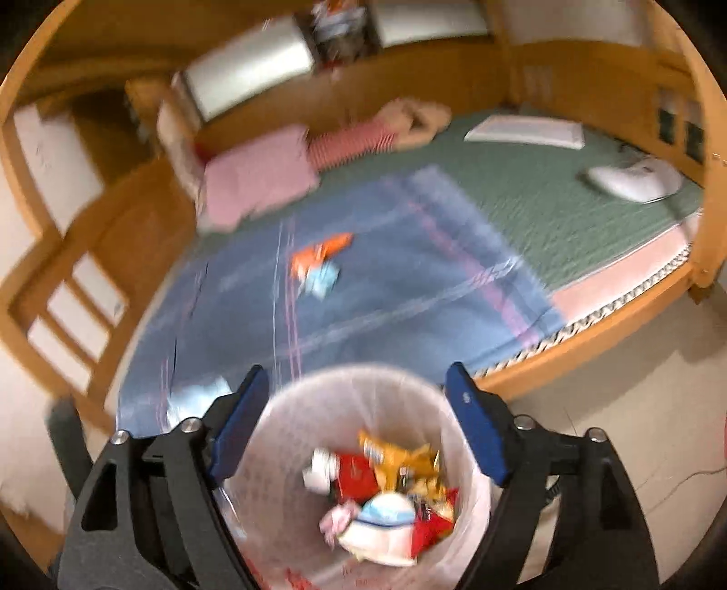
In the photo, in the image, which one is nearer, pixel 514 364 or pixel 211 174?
pixel 514 364

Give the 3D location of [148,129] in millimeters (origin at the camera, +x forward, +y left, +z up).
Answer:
(1185, 1379, 1081)

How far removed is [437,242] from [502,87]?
62.21 inches

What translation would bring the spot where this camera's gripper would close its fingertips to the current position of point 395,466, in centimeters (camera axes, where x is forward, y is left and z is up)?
(14.8, -4.0, -16.1)

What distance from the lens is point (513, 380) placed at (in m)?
0.352

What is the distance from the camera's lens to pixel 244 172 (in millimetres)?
1083

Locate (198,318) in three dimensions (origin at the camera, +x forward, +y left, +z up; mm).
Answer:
(657, 430, -63)

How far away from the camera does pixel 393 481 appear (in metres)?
0.279

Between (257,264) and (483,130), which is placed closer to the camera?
(257,264)

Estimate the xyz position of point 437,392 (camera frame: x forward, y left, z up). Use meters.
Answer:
(0.252, -0.075, -0.094)

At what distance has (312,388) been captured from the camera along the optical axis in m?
0.320

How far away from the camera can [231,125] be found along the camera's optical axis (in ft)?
4.235

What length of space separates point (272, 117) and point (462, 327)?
1544 mm

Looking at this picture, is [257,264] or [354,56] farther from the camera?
[354,56]

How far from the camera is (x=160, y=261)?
891mm

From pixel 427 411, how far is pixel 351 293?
0.298 meters

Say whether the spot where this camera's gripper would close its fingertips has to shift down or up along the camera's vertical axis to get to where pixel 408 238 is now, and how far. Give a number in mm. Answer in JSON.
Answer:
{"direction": "up", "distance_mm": 159}

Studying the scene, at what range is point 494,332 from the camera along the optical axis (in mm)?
367

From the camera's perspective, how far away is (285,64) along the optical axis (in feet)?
3.812

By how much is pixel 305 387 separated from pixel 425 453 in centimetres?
16.4

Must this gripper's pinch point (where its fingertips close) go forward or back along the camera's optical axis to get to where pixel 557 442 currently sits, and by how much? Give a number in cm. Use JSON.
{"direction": "back", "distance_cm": 7.0}

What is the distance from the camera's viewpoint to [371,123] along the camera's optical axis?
115.0 cm

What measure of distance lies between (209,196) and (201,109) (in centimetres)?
80.8

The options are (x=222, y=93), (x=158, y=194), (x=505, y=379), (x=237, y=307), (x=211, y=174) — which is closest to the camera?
(x=505, y=379)

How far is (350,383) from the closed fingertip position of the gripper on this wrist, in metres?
0.198

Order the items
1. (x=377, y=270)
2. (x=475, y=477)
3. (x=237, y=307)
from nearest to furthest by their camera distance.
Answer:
(x=475, y=477) < (x=377, y=270) < (x=237, y=307)

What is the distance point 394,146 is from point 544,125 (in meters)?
0.748
